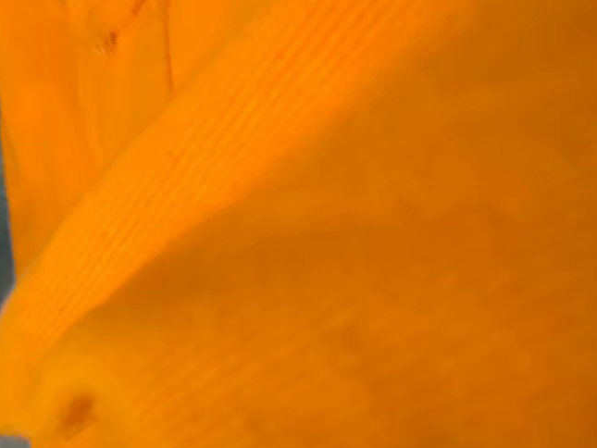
I'd like the distance from the camera to the surface at (74, 97).
8.2 inches
How far away from the viewer does the surface at (31, 162) sit?
8.4 inches
Estimate how far the surface at (122, 32) lies from the surface at (74, 97) in the physical scene.
1.3 inches
What's the camera's distance to the surface at (159, 16)?
7.1 inches
Camera distance of the surface at (122, 32)?
7.5 inches
The surface at (159, 16) from the surface at (31, 162), distance?
2.9 inches
